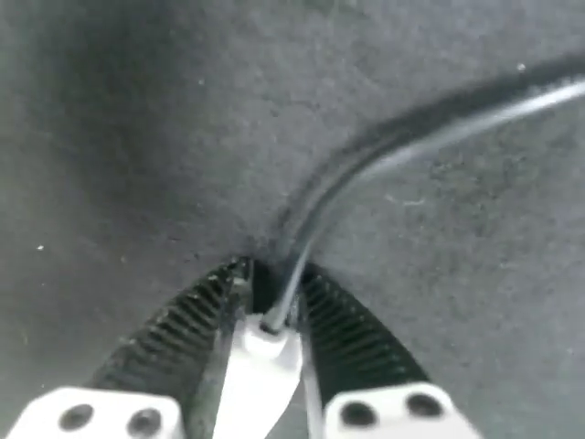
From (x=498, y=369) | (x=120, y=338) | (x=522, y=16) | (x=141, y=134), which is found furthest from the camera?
(x=120, y=338)

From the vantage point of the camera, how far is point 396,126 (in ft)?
0.277

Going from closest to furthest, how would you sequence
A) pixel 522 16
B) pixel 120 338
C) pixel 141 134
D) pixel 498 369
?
pixel 522 16, pixel 141 134, pixel 498 369, pixel 120 338

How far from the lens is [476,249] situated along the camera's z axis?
9.8 centimetres

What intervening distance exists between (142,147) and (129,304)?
0.056m

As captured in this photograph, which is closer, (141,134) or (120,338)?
(141,134)

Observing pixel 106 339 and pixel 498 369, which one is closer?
pixel 498 369

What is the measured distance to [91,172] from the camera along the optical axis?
0.341 ft

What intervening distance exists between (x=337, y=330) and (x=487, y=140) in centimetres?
5.3

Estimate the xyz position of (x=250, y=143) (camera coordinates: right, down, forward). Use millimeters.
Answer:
(-8, -16, 92)

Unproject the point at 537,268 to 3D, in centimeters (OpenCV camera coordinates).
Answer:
(5.9, 1.3, 9.8)

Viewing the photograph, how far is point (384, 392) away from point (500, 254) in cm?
4.4

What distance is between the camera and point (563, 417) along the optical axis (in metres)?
0.127

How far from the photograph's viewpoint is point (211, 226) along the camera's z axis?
107mm

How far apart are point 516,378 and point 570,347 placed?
0.70 inches

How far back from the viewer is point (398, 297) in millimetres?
110

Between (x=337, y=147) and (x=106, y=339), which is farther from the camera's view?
(x=106, y=339)

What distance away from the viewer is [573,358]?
0.112 m

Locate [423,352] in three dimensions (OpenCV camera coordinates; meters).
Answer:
(0.039, 0.040, 0.120)

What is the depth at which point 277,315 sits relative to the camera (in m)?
0.116

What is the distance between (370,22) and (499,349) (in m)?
0.093

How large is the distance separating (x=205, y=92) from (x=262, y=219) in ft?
0.108

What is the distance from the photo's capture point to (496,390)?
124 mm
